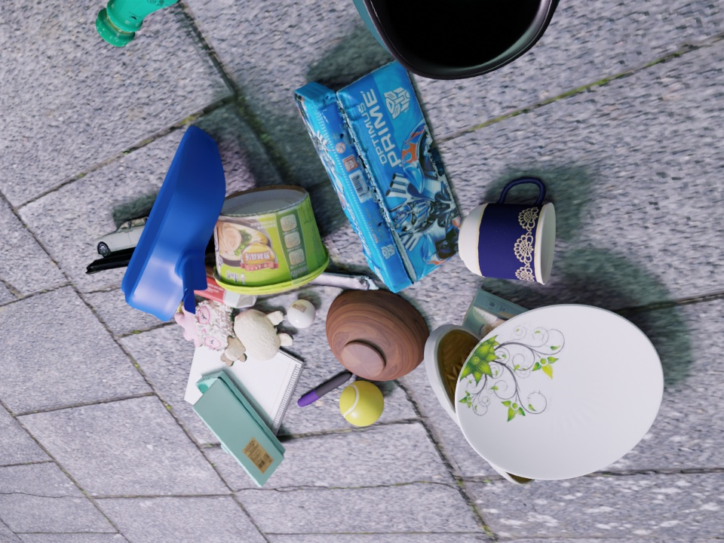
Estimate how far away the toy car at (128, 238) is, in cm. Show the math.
Opposite edges: (86, 267), (213, 255)
True size ≈ 18.2 cm
Apparent size = √((213 − 86)² + (267 − 255)²) = 128 px
Focal length ≈ 690 px
Distance from the camera = focal length × true size / apparent size = 690 × 18.2 / 128 = 98.1 cm
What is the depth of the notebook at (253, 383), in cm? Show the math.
Opposite edges: (192, 358), (293, 394)
True size ≈ 17.6 cm
Apparent size = √((293 − 192)² + (394 − 358)²) = 107 px
Distance from the camera = focal length × true size / apparent size = 690 × 17.6 / 107 = 113.5 cm
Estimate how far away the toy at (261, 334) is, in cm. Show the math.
Opposite edges: (227, 340), (293, 340)
True size ≈ 9.7 cm
Apparent size = 293 − 227 = 66 px
Distance from the camera = focal length × true size / apparent size = 690 × 9.7 / 66 = 101.4 cm
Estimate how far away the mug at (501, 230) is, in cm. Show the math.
Opposite edges: (521, 177), (521, 280)
True size ≈ 11.2 cm
Apparent size = 280 − 177 = 103 px
Distance from the camera = focal length × true size / apparent size = 690 × 11.2 / 103 = 75.0 cm
